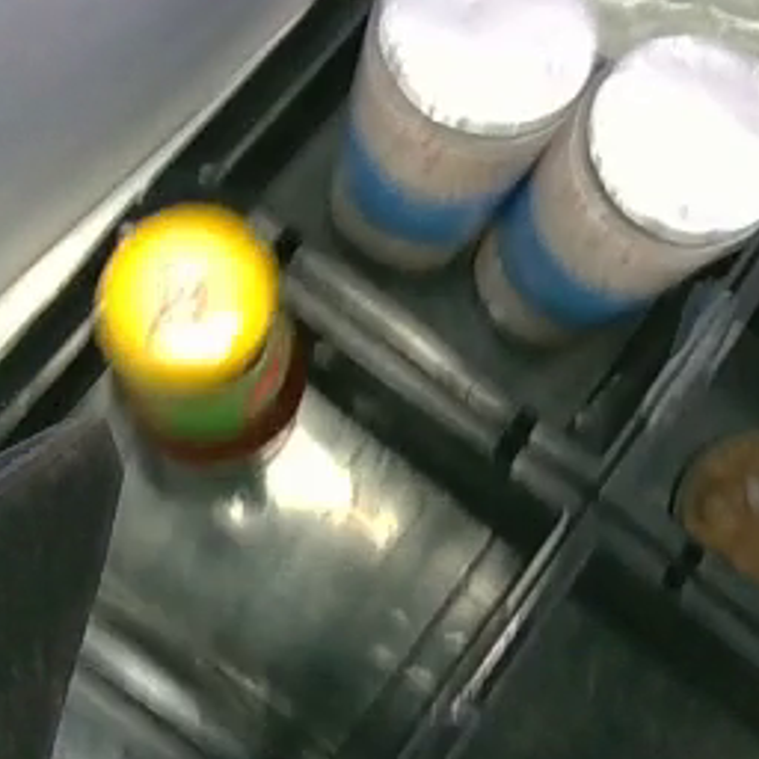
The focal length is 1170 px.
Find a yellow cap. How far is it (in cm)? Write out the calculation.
Position in the image: (188, 318)
Edge pixels: (115, 370), (253, 232)
Span in the image = √((253 - 115)² + (370 - 232)²) = 195 px
True span ≈ 3.8 cm
Distance from the camera = focal length × true span / span in the image = 1170 × 3.8 / 195 = 22.8 cm
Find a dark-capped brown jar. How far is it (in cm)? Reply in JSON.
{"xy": [745, 496], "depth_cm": 38.4}
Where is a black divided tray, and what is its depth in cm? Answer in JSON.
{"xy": [523, 757], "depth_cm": 40.3}
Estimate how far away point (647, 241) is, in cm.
30.8
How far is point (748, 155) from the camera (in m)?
0.303
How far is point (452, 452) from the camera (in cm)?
36.9
